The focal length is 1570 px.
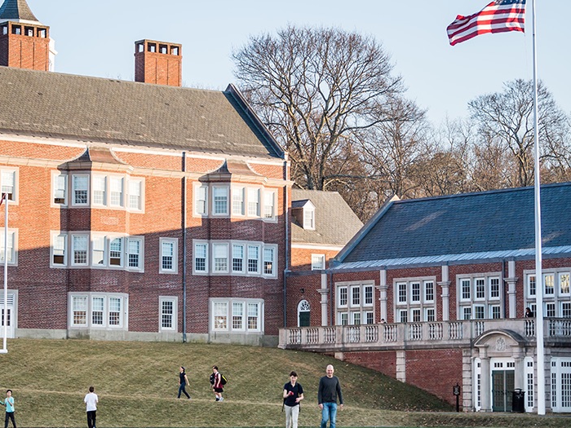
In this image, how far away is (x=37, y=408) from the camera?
172 feet

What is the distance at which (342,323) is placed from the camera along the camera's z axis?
74511mm

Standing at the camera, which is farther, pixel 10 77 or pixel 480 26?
pixel 10 77

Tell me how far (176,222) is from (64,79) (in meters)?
9.36

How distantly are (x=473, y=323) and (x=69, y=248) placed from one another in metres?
19.4

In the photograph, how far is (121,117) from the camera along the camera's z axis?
3008 inches

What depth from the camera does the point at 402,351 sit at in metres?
67.6

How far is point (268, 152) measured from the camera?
79.2m

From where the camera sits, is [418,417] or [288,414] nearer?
[288,414]

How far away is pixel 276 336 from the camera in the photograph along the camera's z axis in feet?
253

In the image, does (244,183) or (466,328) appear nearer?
(466,328)

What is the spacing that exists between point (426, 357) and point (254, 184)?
1468cm

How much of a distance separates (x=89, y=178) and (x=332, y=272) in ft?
40.8

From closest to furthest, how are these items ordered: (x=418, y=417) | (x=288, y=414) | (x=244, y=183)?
1. (x=288, y=414)
2. (x=418, y=417)
3. (x=244, y=183)

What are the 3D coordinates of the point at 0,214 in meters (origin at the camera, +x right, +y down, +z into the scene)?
(-12.91, 0.00, 70.66)

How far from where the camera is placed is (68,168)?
236ft

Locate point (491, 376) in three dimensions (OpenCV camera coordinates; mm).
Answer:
(8264, 6518, 63290)

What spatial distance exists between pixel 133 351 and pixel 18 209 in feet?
31.3

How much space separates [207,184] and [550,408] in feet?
73.3

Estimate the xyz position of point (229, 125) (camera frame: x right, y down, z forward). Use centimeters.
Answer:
(-284, -453, 7982)

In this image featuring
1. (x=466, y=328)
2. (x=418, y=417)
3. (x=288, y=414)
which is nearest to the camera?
(x=288, y=414)

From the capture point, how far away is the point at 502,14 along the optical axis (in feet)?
177

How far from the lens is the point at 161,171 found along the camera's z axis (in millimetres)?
74653
